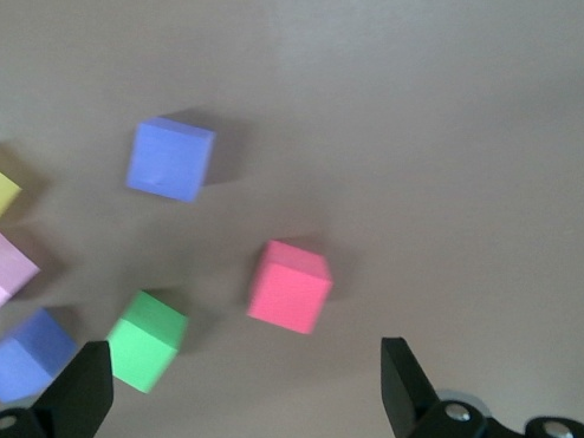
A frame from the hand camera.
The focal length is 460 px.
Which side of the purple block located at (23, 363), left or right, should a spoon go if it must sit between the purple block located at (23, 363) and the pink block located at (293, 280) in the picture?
right
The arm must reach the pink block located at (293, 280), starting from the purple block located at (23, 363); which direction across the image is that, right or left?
right
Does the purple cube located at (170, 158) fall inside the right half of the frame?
no
